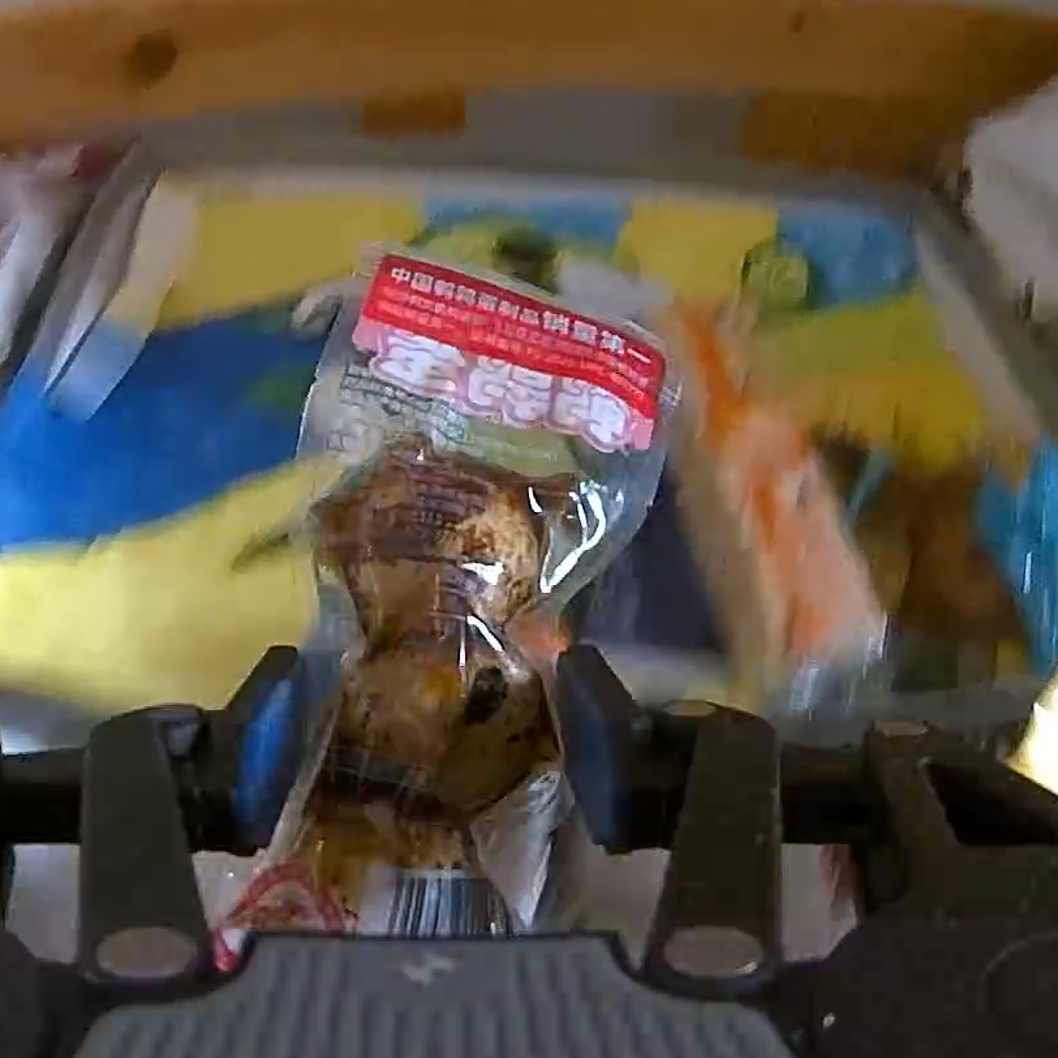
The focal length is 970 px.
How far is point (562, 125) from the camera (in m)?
0.41
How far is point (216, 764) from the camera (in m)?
0.09
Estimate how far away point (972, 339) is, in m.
0.35
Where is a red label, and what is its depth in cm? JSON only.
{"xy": [514, 358], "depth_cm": 16.7}
